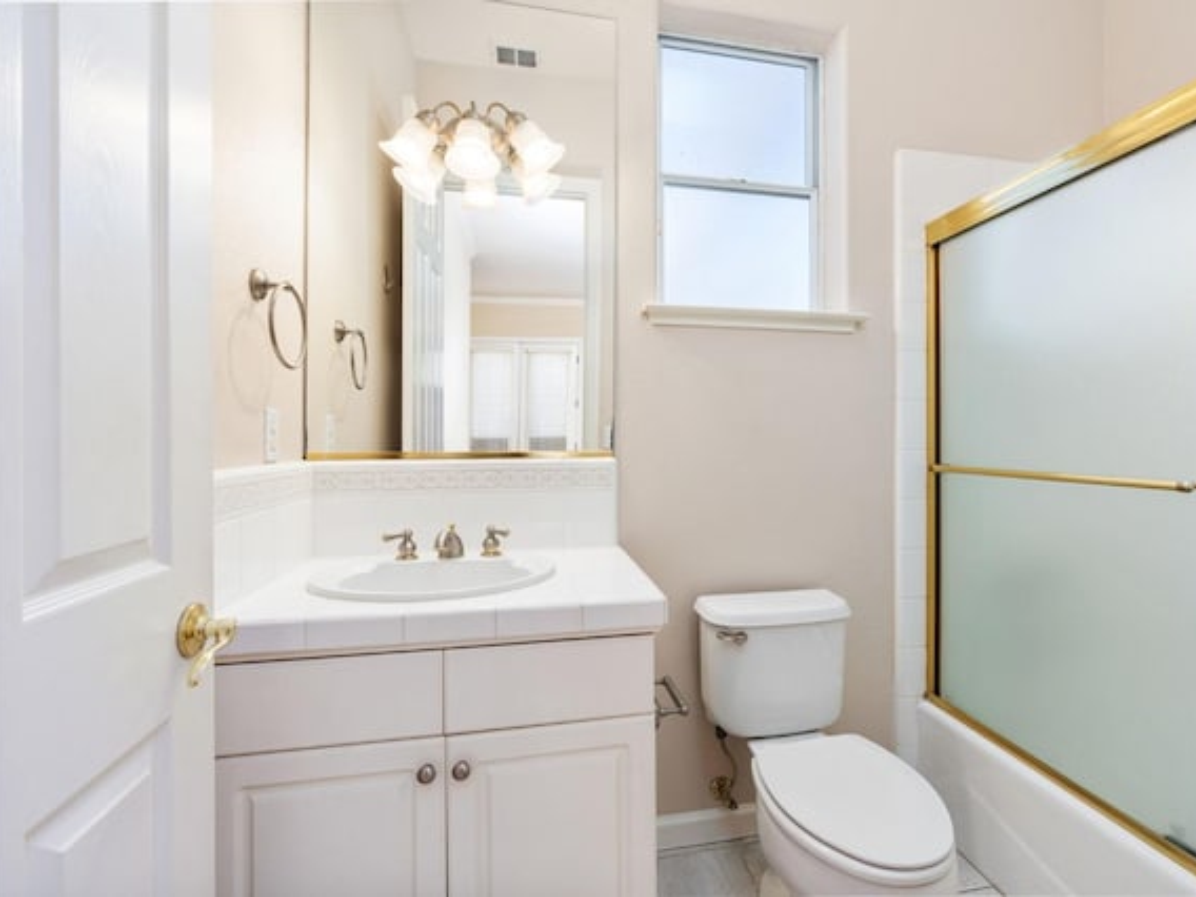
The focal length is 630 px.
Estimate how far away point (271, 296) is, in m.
1.256
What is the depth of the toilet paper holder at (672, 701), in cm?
169.7
